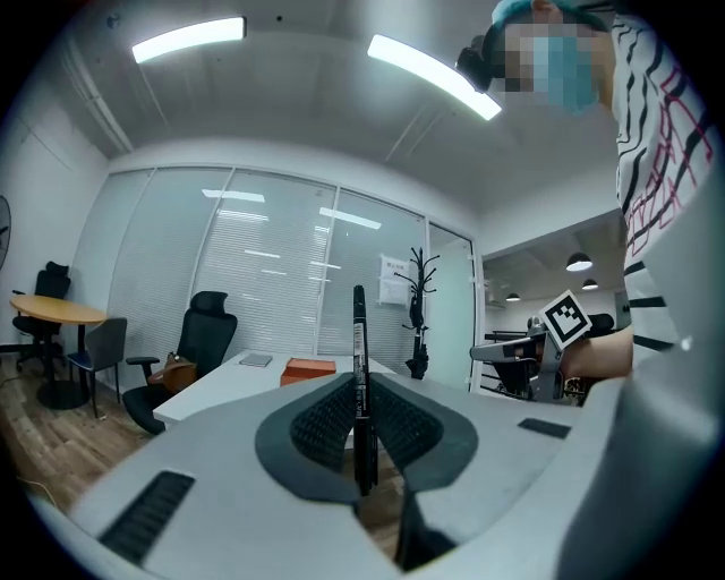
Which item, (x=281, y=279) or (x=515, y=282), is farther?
(x=515, y=282)

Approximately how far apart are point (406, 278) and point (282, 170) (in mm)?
1650

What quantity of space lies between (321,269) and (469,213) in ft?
8.272

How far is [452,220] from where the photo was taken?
2182 mm

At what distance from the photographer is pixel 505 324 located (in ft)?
10.022

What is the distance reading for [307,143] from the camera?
5.270 ft

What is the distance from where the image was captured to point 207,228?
1156 millimetres

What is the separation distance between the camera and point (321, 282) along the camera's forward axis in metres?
1.454

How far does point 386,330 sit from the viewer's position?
1.610 metres

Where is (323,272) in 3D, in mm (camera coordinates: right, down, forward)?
(-328, -153, 1472)

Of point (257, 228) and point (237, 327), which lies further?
point (257, 228)

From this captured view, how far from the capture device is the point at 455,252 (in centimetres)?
221.3

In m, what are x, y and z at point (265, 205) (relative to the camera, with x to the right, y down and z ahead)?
(-0.881, -0.782, 1.372)

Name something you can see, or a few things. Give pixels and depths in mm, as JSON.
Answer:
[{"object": "slim black pen", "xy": [358, 364], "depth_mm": 113}]

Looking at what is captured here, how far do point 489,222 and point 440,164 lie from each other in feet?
3.996

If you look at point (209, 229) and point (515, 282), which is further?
point (515, 282)

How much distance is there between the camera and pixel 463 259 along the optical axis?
88.40 inches

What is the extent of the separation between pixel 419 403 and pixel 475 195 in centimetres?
364.7
